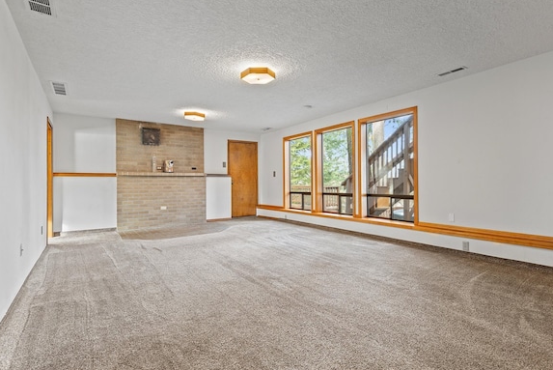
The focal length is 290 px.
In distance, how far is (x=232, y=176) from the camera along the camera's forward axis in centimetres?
898

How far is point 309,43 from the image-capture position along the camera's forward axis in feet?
10.6

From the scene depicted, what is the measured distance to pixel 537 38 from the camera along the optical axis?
3057mm

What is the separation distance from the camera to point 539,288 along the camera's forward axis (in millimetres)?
2859

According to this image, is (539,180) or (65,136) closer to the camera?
(539,180)

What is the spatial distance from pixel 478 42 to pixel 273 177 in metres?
6.28

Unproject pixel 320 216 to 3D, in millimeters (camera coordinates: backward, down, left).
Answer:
(-6938, 752, -1065)

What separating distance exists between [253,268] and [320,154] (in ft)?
14.2

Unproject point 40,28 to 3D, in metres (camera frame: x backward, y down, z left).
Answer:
(-2.94, -1.56, 2.36)

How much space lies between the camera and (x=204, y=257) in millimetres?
4178

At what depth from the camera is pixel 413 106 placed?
4956 millimetres

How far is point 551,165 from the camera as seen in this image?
3.40 metres

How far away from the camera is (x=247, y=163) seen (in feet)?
30.5

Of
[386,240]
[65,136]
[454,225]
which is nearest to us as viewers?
[454,225]

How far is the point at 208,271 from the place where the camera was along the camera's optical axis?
138 inches

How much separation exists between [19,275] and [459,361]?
12.8ft

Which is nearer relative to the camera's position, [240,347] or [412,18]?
[240,347]

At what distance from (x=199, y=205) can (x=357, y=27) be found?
642 cm

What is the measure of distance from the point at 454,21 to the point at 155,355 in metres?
3.73

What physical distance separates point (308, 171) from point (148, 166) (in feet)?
13.8

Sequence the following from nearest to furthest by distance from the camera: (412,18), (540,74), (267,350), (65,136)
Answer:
(267,350) → (412,18) → (540,74) → (65,136)

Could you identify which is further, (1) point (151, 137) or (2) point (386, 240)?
(1) point (151, 137)

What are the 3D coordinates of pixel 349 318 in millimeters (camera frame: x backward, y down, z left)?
(-2282, 1036, -574)
